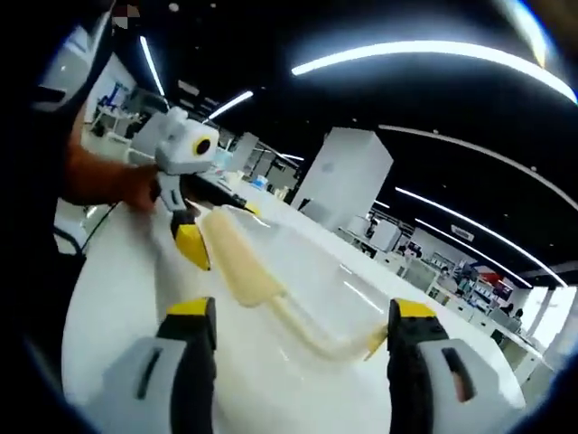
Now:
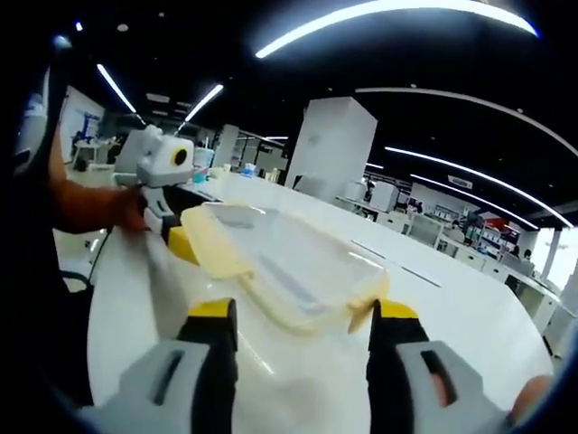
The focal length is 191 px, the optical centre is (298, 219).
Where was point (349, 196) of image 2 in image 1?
[351, 229]
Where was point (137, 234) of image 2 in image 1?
[143, 217]
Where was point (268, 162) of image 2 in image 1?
[279, 179]
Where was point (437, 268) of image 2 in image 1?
hidden
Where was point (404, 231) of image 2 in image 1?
[399, 273]
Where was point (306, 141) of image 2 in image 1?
[320, 166]
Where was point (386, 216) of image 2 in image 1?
[384, 255]
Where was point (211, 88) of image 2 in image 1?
[241, 92]
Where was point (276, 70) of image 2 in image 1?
[307, 91]
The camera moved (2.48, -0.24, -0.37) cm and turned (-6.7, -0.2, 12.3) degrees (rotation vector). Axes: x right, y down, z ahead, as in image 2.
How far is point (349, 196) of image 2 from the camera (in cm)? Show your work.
Same point in image 1: (351, 229)
Lens distortion: small
With the camera's turn undone = (351, 229) rotated by (6.7, 0.2, -12.3) degrees = (350, 195)
Disparity in x = 350 − 349 = 1 px, too small to triangulate
Depth by eye ≈ 289.7 cm
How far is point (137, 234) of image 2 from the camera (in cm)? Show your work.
Same point in image 1: (143, 217)
Lens distortion: too large to triangulate
Depth by eye ≈ 22.0 cm
